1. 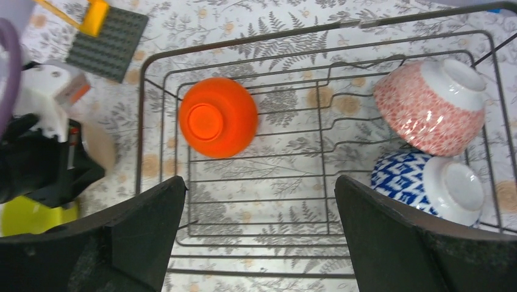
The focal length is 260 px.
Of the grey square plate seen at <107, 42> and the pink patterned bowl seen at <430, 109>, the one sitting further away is the grey square plate.
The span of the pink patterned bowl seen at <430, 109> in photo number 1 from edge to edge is 0.10 meters.
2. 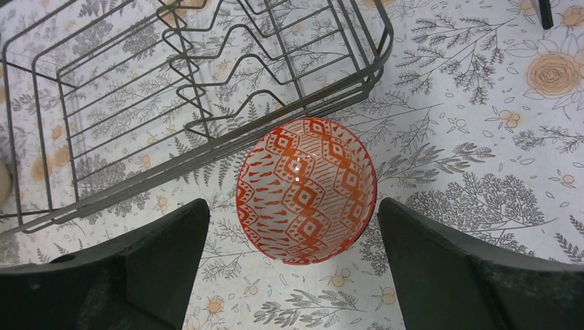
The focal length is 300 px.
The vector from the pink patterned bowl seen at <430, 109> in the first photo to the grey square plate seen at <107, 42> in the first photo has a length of 0.51 meters.
